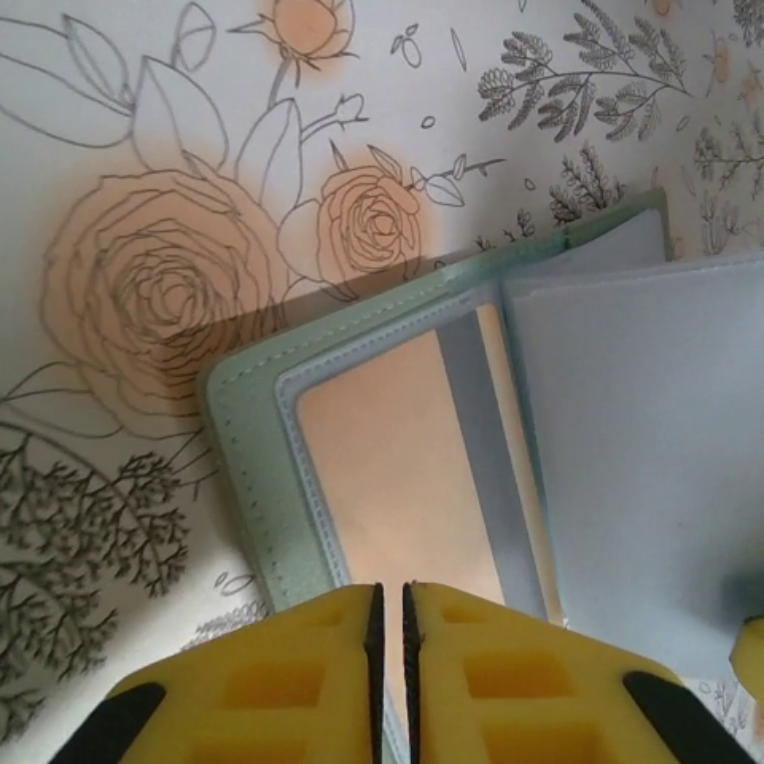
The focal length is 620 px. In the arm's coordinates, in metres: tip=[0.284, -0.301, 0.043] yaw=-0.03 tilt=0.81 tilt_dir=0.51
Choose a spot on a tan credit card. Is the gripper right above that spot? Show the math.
Tan credit card: pixel (393, 462)
Spot straight below the gripper: (315, 573)
Gap right in the picture ≈ 0.018 m
Gap up in the picture ≈ 0.018 m
Picture right, in the arm's axes = (cos(yaw), sin(yaw)) = (cos(-0.03), sin(-0.03)) = (1.000, -0.030)
Picture up, in the arm's axes = (-sin(yaw), cos(yaw)) = (0.030, 1.000)
Move = gap right · picture right + gap up · picture up = 0.018 · (1.000, -0.030) + 0.018 · (0.030, 1.000) = (0.019, 0.017) m
Goal = tip + move = (0.284, -0.301) + (0.019, 0.017) = (0.303, -0.284) m
Length of the move = √(0.019² + 0.017²) = 0.025 m
Lined up (within 0.02 m)? 0.025 ≥ 0.02, so no
